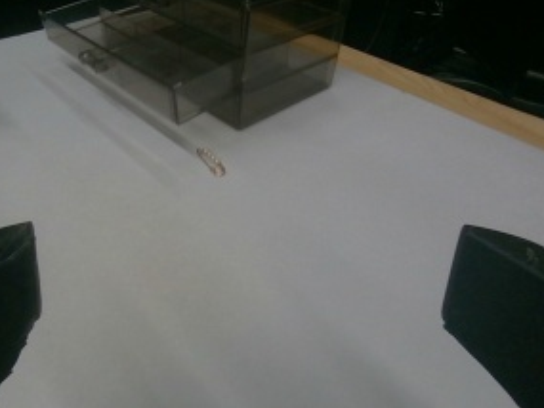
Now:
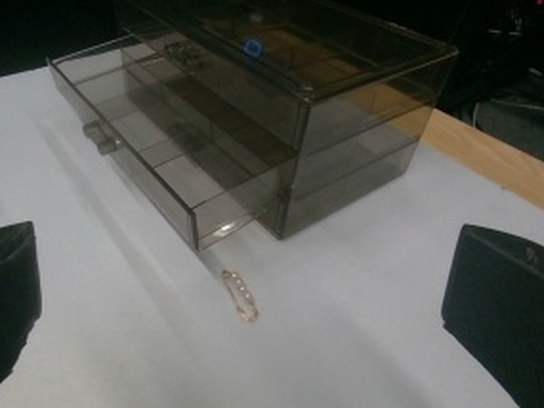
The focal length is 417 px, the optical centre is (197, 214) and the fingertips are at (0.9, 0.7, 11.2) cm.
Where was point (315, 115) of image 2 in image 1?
[254, 20]
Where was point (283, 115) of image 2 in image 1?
[231, 24]
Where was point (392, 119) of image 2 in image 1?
[312, 33]
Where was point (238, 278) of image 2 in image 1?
[209, 151]
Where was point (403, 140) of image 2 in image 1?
[324, 56]
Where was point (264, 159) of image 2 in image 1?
[220, 61]
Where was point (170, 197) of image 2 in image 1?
[154, 82]
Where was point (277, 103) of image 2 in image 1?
[226, 19]
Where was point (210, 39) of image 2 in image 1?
out of view
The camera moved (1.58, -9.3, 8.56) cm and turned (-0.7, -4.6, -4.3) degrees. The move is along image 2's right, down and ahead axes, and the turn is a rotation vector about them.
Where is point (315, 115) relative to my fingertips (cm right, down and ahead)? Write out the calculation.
Same point in image 1: (254, 20)
Lens distortion: small
Without the rotation = (254, 20) rotated by (0.7, 4.6, 4.3) degrees = (304, 17)
Parallax in y = 17 - 115 = -98 px
Pixels from centre = 17 - 214 = -197 px
Depth = (focal length * move down - pixels from centre * move ahead) / parallax = (417 * (-9.3) - (-197) * 8.56) / (-98) = (-3878.1 - (-1686.32)) / (-98) = -2191.78 / (-98) = 22.4 cm
Right of the camera = (x - centre x) * depth / focal length = (315 - 197) * 22.4 / 417 = 6.3 cm
Down from the camera = (y - centre y) * depth / focal length = (115 - 214) * 22.4 / 417 = -5.3 cm
From the fingertips = (right, down, depth) - fingertips = (6.3, -5.3, 22.4) - (0.9, 0.7, 11.2) = (5.4, -6.0, 11.2) cm
Between the fingers? no
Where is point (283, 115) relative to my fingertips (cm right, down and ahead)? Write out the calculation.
Same point in image 1: (231, 24)
Lens distortion: small
Without the rotation = (231, 24) rotated by (0.7, 4.6, 4.3) degrees = (280, 20)
Parallax in y = 20 - 115 = -95 px
Pixels from centre = 20 - 214 = -194 px
Depth = (focal length * move down - pixels from centre * move ahead) / parallax = (417 * (-9.3) - (-194) * 8.56) / (-95) = (-3878.1 - (-1660.64)) / (-95) = -2217.46 / (-95) = 23.3 cm
Right of the camera = (x - centre x) * depth / focal length = (283 - 197) * 23.3 / 417 = 4.8 cm
Down from the camera = (y - centre y) * depth / focal length = (115 - 214) * 23.3 / 417 = -5.5 cm
From the fingertips = (right, down, depth) - fingertips = (4.8, -5.5, 23.3) - (0.9, 0.7, 11.2) = (3.9, -6.2, 12.1) cm
Between the fingers? no
